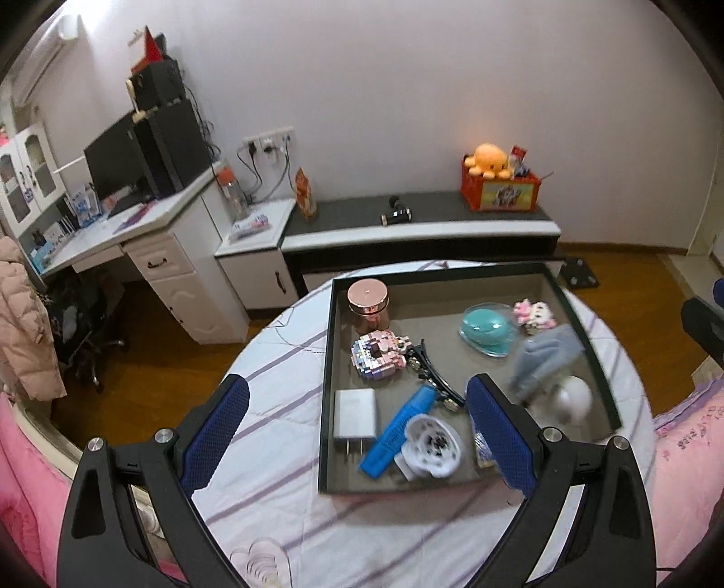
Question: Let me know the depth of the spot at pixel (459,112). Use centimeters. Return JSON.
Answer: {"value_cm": 95.1}

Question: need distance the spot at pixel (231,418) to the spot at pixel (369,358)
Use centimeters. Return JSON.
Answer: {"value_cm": 20.6}

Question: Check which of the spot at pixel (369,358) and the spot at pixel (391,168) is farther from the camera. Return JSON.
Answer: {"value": "spot at pixel (391,168)"}

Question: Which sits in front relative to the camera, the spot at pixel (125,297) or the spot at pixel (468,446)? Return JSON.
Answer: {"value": "spot at pixel (468,446)"}

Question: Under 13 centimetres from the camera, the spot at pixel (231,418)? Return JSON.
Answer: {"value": true}

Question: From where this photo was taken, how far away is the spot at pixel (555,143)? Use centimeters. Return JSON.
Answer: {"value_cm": 95.8}

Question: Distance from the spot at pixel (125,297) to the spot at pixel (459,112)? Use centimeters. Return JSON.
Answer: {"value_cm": 259.2}

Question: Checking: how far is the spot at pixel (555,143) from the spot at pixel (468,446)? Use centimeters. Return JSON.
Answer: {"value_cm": 147.6}

